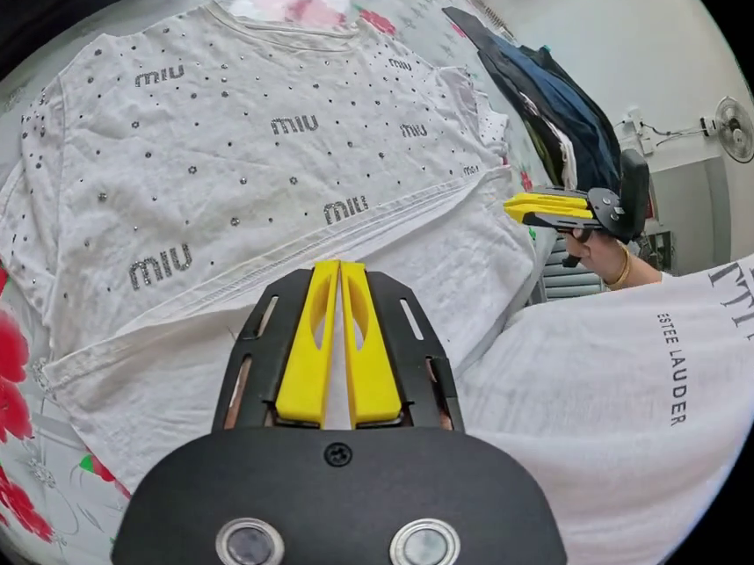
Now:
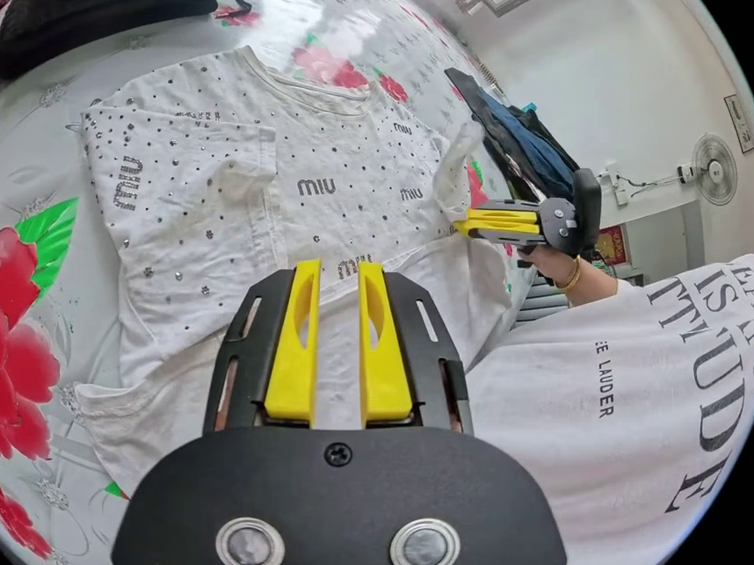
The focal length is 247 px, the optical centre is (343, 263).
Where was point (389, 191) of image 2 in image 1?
[386, 127]
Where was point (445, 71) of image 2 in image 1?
[443, 9]
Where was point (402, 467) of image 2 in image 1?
on the gripper
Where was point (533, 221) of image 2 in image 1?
moved
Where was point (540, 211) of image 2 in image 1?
moved
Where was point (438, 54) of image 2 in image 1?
out of view
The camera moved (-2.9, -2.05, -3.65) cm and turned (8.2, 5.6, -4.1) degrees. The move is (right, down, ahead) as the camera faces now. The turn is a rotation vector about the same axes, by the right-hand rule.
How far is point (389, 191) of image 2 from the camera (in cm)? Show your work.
Same point in image 1: (386, 127)
Lens distortion: too large to triangulate
Depth by eye ≈ 32.2 cm
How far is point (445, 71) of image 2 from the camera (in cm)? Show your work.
Same point in image 1: (443, 9)
Lens distortion: too large to triangulate
Depth by eye ≈ 69.1 cm
